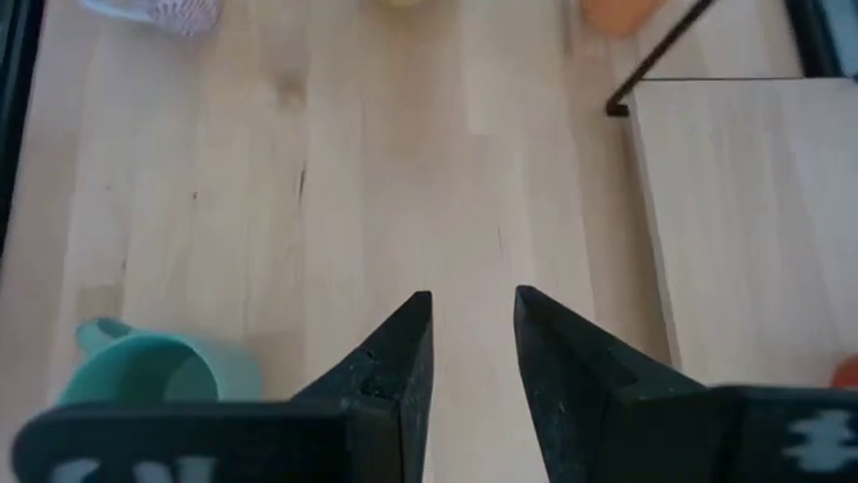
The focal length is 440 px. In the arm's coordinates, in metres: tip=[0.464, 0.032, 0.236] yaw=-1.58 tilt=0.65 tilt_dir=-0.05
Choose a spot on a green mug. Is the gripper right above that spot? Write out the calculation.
Green mug: at (146, 369)
Going straight down, the gripper lands at: (433, 354)
Gap right in the picture ≈ -0.192 m
Gap up in the picture ≈ -0.013 m
Picture right, in the arm's axes = (cos(yaw), sin(yaw)) = (cos(-1.58), sin(-1.58)) = (-0.009, -1.000)
Picture up, in the arm's axes = (-sin(yaw), cos(yaw)) = (1.000, -0.009)
Move = gap right · picture right + gap up · picture up = -0.192 · (-0.009, -1.000) + (-0.013) · (1.000, -0.009) = (-0.011, 0.192) m
New position = tip + move = (0.464, 0.032) + (-0.011, 0.192) = (0.453, 0.224) m
Distance to move = √((-0.011)² + 0.192²) = 0.192 m
Lined up (within 0.02 m)? 0.192 ≥ 0.02, so no
